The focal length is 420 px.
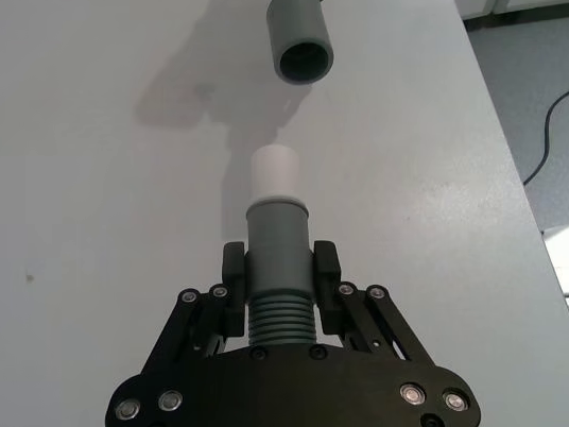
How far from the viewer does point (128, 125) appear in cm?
31.1

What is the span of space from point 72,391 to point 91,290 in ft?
0.195

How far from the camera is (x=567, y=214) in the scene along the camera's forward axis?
3.624 ft

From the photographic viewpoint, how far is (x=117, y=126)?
311 millimetres

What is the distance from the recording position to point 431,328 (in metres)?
0.234

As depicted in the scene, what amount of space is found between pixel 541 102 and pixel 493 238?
1.238 m

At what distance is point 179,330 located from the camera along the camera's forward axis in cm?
12.7

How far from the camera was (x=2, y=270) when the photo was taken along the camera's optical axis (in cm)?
27.1

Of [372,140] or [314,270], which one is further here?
[372,140]

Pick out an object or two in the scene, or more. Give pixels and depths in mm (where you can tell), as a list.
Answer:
- elbow (276, 231): 155 mm
- floor cable (548, 120)

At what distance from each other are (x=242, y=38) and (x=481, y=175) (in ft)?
0.687

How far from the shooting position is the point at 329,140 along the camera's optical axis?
29.0 cm

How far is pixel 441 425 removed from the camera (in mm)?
95

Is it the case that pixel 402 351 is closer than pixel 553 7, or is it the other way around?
pixel 402 351

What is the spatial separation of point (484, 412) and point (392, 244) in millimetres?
98

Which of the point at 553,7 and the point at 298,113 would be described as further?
the point at 553,7

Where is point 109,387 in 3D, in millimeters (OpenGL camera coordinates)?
(-100, -100, -235)

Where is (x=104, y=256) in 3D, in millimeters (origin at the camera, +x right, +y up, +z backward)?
(-118, -28, -269)
